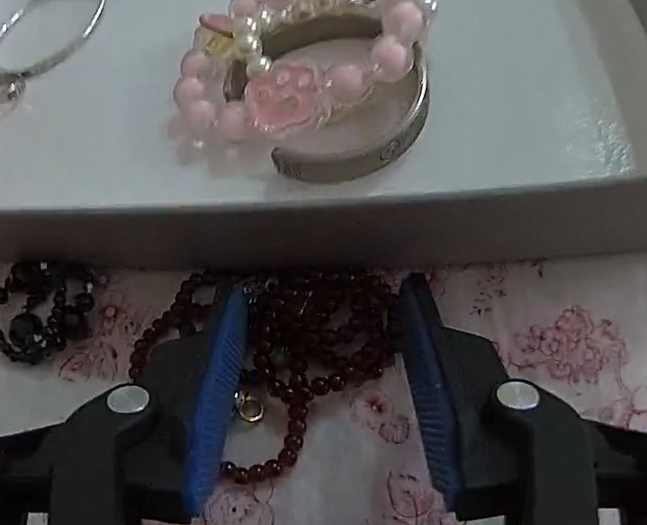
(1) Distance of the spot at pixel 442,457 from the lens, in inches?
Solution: Roughly 3.0 in from the viewpoint.
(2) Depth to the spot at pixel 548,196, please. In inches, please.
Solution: Looks like 4.1 in.
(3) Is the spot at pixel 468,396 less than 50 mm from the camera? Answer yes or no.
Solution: No.
